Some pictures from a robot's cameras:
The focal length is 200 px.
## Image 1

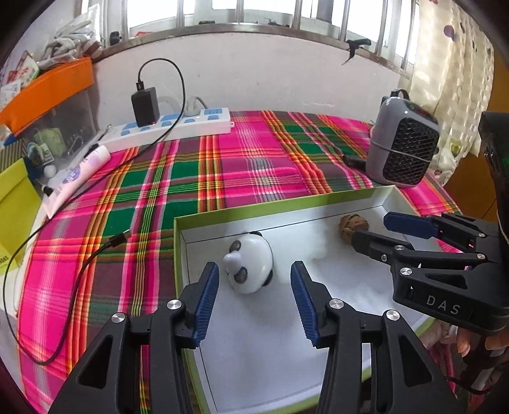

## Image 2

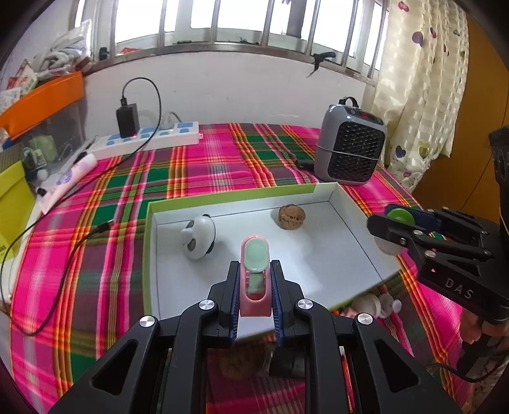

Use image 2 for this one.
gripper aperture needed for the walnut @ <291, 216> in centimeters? 3.3
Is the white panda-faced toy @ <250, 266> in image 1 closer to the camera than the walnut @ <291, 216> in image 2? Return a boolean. true
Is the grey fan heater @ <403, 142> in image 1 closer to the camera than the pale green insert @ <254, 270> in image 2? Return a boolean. false
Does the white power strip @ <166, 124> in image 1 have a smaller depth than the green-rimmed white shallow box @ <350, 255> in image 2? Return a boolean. false
